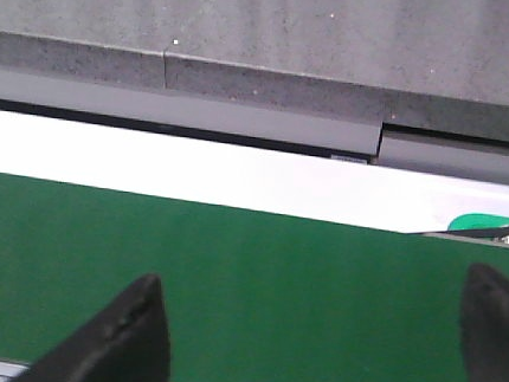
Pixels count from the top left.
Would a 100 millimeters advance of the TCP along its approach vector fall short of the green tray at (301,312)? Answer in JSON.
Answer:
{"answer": true}
